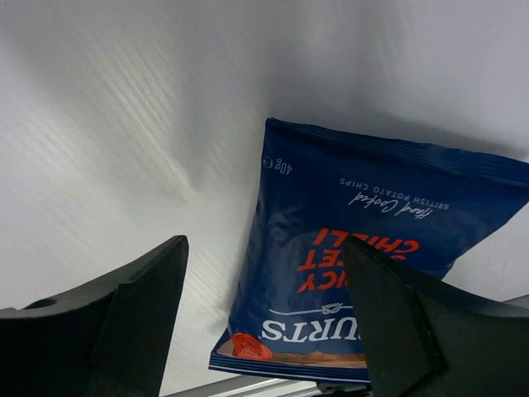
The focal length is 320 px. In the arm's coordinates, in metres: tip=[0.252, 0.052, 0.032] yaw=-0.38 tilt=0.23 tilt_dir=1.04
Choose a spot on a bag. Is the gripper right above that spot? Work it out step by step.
Bag: pixel (423, 202)
Going straight down, the gripper lands at: (263, 237)
Gap right in the image: about 0.072 m
Gap up in the image: about 0.018 m
Image right, in the arm's axes = (cos(yaw), sin(yaw)) = (cos(-0.38), sin(-0.38)) = (0.929, -0.371)
Image up, in the arm's axes = (-sin(yaw), cos(yaw)) = (0.371, 0.929)
Move = gap right * image right + gap up * image up = 0.072 * (0.929, -0.371) + 0.018 * (0.371, 0.929) = (0.074, -0.010) m
New position = tip + move = (0.252, 0.052) + (0.074, -0.010) = (0.326, 0.042) m
Distance to move = sqrt(0.074^2 + (-0.010)^2) = 0.075 m
Lined up (within 0.02 m)? 0.075 >= 0.02, so no
